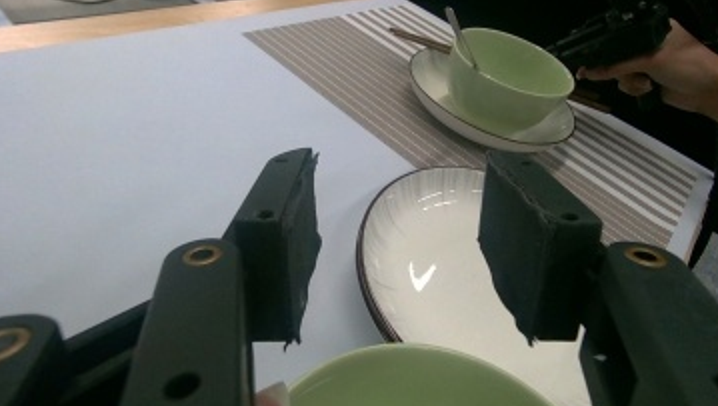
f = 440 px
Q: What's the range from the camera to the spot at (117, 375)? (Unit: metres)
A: approx. 0.066 meters
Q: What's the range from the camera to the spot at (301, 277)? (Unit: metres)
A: approx. 0.090 meters
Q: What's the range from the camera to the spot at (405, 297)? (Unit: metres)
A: approx. 0.259 meters
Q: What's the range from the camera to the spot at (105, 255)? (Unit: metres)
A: approx. 0.251 meters
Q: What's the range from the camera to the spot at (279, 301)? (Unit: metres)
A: approx. 0.083 meters
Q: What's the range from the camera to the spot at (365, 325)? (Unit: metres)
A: approx. 0.256 meters
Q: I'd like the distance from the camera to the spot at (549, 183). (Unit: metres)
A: approx. 0.090 meters
